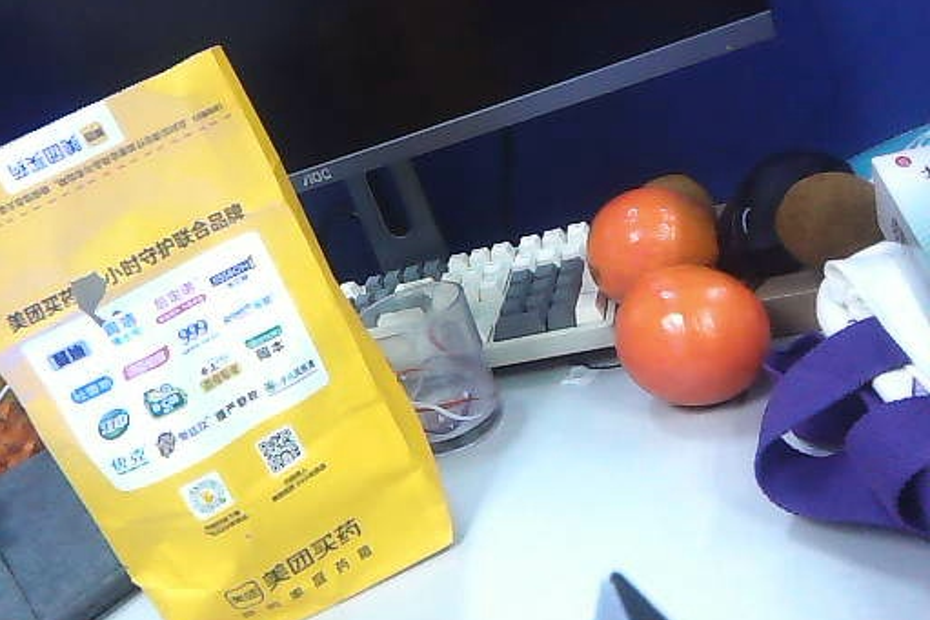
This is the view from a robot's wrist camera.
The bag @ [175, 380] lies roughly 297 millimetres from the fingertips.
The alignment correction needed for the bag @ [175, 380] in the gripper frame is 80 millimetres to the left and 164 millimetres down.
